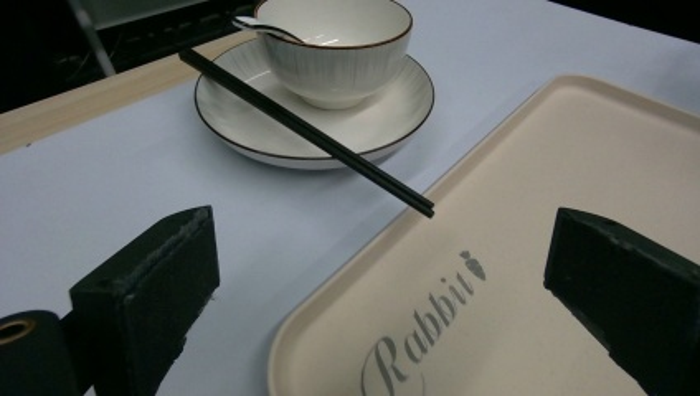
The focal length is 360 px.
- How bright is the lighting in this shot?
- The lighting is fairly dim, with the corners and background falling into shadow.
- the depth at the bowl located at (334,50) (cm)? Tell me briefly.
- Depth: 22.3 cm.
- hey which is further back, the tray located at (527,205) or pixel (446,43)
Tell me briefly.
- Pixel (446,43).
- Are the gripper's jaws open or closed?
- They are open, with a wide gap between them.
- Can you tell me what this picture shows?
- A gripper's two dark jaws reach over a pale tabletop holding a beige tray with writing on it and a white bowl on a plate, with a spoon in the bowl and dark chopsticks resting across the plate.
